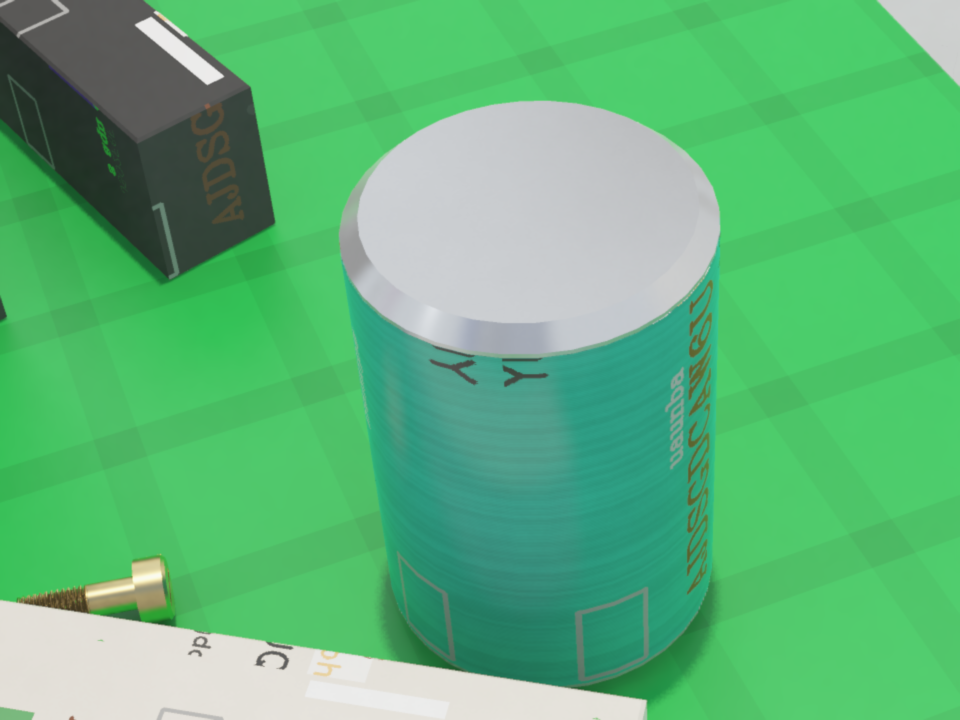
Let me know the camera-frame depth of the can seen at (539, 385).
The depth at the can seen at (539, 385) is 36.5 cm.
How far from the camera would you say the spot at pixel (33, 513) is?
The depth of the spot at pixel (33, 513) is 48.3 cm.
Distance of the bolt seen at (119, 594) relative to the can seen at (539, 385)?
The vector from the can seen at (539, 385) to the bolt seen at (119, 594) has a length of 13.4 cm.
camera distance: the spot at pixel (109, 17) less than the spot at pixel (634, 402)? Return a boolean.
false
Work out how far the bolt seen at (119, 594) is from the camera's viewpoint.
The camera's distance to the bolt seen at (119, 594) comes out to 44.9 cm.
